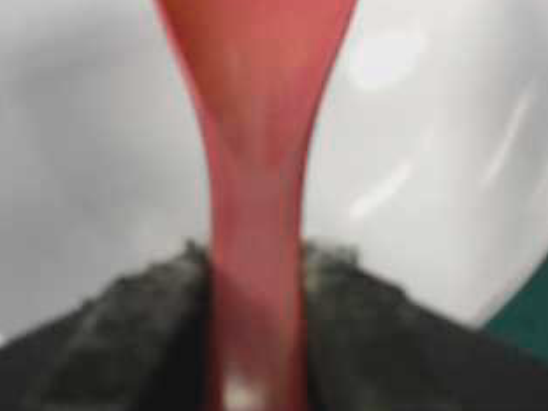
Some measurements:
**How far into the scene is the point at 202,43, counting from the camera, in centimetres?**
16.5 centimetres

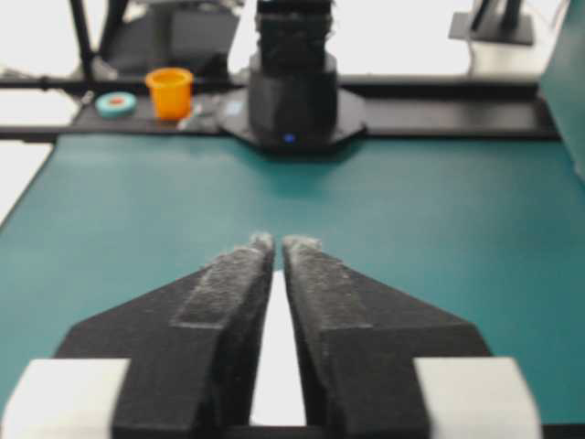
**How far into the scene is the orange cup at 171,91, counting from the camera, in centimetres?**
87.3 centimetres

